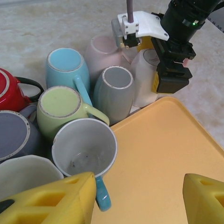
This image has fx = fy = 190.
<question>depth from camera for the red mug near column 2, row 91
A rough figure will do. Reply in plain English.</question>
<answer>That's 0.27m.</answer>
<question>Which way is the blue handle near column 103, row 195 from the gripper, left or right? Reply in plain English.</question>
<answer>The answer is left.</answer>
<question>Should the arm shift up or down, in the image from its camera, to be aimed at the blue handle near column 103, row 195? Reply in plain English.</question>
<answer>It's down.</answer>
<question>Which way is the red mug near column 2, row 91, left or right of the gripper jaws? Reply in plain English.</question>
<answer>Left, judging by the image.</answer>
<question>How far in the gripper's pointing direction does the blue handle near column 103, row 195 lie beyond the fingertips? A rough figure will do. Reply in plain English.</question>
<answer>I'd say 0.09m.</answer>
